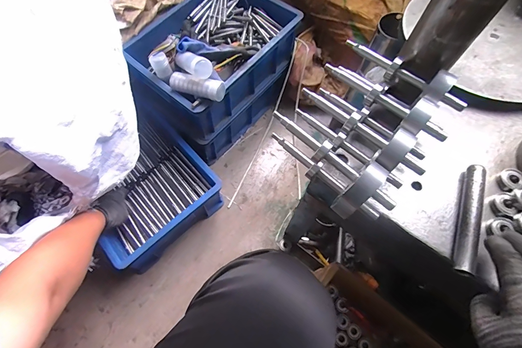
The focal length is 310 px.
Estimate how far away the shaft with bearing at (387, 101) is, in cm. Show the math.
Opposite edges: (331, 107), (463, 107)
Physical size ≈ 15.7 cm
Apparent size = 463 - 331 = 132 px
Depth = focal length × physical size / apparent size = 310 × 15.7 / 132 = 36.9 cm
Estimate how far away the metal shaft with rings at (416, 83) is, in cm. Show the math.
Opposite edges: (346, 43), (461, 109)
Physical size ≈ 16.5 cm
Apparent size = √((461 - 346)² + (109 - 43)²) = 133 px
Depth = focal length × physical size / apparent size = 310 × 16.5 / 133 = 38.5 cm
